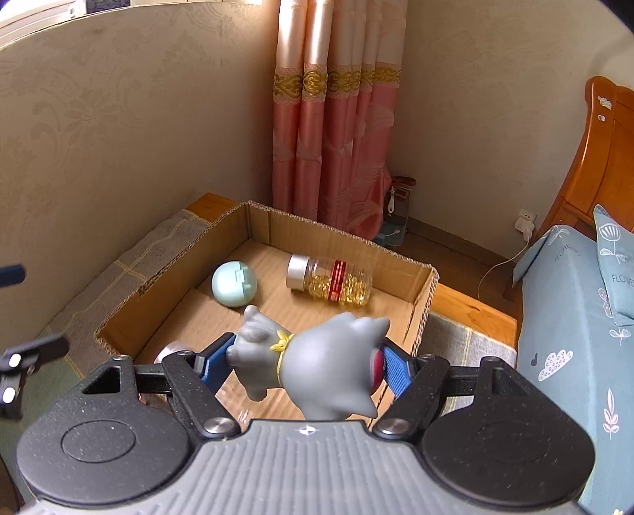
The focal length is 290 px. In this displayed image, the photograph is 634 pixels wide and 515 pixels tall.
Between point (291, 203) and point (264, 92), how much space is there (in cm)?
27.9

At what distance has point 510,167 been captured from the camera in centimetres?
92.5

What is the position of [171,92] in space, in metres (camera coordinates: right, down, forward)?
(-0.210, -0.279, 0.364)

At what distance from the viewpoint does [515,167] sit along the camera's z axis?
0.913m

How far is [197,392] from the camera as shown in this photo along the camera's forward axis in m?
0.070

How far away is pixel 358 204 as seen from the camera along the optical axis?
3.210 ft

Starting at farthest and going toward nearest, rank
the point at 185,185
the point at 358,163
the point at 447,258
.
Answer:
the point at 447,258 > the point at 358,163 > the point at 185,185

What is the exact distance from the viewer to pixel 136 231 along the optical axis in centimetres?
42.2

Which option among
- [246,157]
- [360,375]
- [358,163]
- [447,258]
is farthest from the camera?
[447,258]

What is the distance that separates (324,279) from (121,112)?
355 millimetres

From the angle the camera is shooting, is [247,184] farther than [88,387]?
Yes

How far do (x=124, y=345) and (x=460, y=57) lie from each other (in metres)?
1.248

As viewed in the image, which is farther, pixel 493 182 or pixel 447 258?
pixel 447 258

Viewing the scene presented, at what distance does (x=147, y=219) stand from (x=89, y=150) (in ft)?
0.548

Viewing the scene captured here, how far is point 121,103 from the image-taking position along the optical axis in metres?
0.296

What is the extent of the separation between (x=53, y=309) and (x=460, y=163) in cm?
133.2

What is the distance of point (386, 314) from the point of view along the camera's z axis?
1.097 ft

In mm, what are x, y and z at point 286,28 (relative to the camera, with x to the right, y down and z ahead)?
(-37, -454, 412)

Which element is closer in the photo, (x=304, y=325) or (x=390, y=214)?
(x=304, y=325)

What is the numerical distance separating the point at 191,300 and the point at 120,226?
19.8 cm

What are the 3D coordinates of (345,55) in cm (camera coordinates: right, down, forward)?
(8.1, -44.9, 48.9)

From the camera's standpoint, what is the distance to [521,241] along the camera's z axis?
42.67 inches

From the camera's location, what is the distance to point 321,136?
1.891 ft
